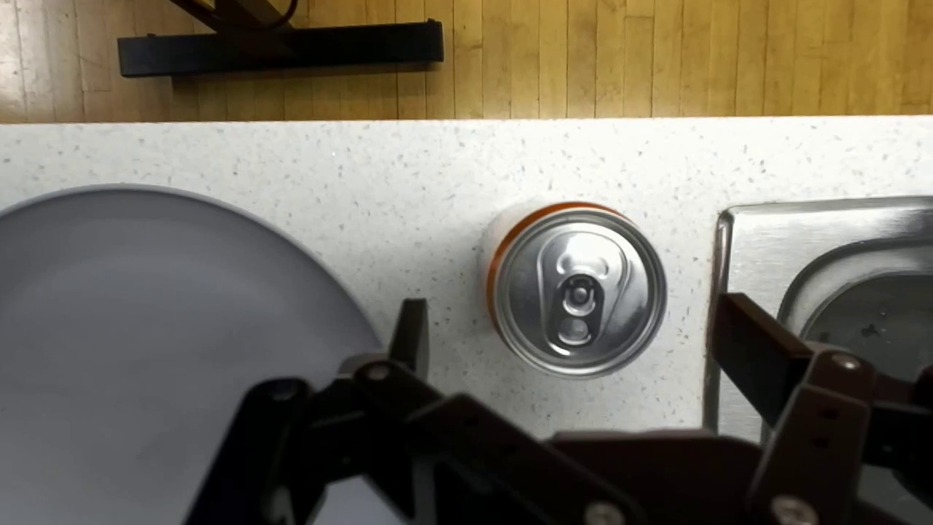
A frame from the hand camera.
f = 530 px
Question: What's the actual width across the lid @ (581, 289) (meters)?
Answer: 0.053 m.

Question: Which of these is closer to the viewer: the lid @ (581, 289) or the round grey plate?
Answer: The lid.

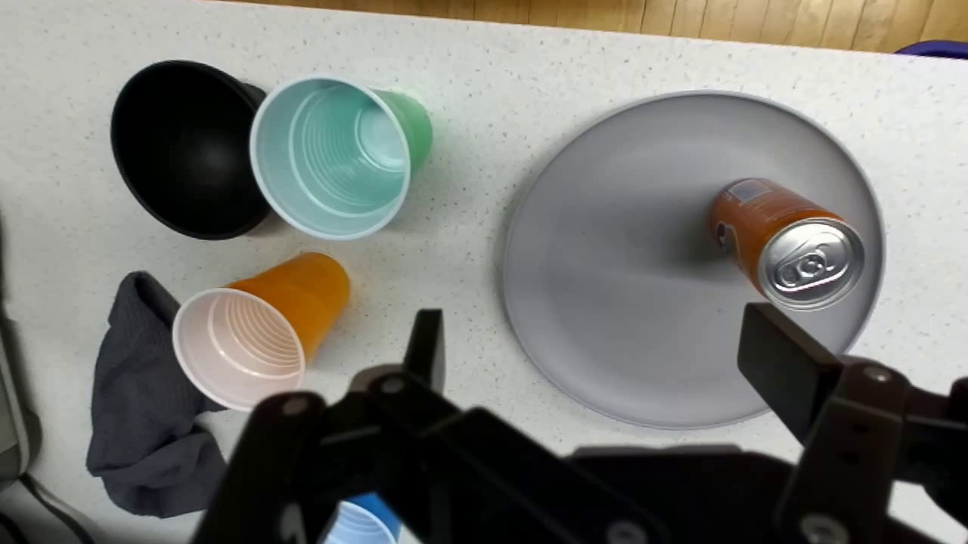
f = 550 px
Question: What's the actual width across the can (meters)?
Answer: 0.057 m.

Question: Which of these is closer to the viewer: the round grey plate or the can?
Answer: The can.

